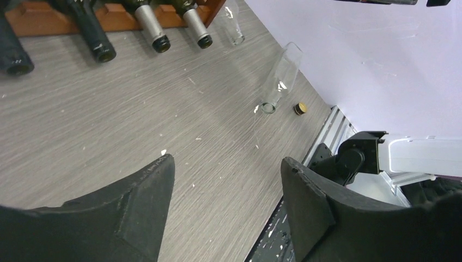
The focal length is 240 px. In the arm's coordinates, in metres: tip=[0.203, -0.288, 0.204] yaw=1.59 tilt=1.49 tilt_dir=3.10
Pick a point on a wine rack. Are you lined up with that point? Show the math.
Wine rack: at (36, 20)
Spot straight below the gripper: (142, 222)
Error right in the image: about -0.181 m
Error up in the image: about 0.202 m
Image right, in the arm's axes = (cos(yaw), sin(yaw)) = (cos(1.59), sin(1.59)) = (-0.019, 1.000)
Image up, in the arm's axes = (-sin(yaw), cos(yaw)) = (-1.000, -0.019)
Move = error right * image right + error up * image up = -0.181 * (-0.019, 1.000) + 0.202 * (-1.000, -0.019) = (-0.199, -0.185) m
Goal = tip + move = (0.203, -0.288) + (-0.199, -0.185) = (0.004, -0.473) m
Length of the move = sqrt((-0.199)^2 + (-0.185)^2) = 0.272 m
Lined up (within 0.02 m)? 0.272 >= 0.02, so no
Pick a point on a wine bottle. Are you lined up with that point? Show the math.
Wine bottle: at (16, 65)
Spot straight below the gripper: (142, 222)
Error right in the image: about -0.169 m
Error up in the image: about 0.125 m
Image right, in the arm's axes = (cos(yaw), sin(yaw)) = (cos(1.59), sin(1.59)) = (-0.019, 1.000)
Image up, in the arm's axes = (-sin(yaw), cos(yaw)) = (-1.000, -0.019)
Move = error right * image right + error up * image up = -0.169 * (-0.019, 1.000) + 0.125 * (-1.000, -0.019) = (-0.122, -0.171) m
Goal = tip + move = (0.203, -0.288) + (-0.122, -0.171) = (0.081, -0.459) m
Length of the move = sqrt((-0.122)^2 + (-0.171)^2) = 0.210 m
Lined up (within 0.02 m)? 0.210 >= 0.02, so no
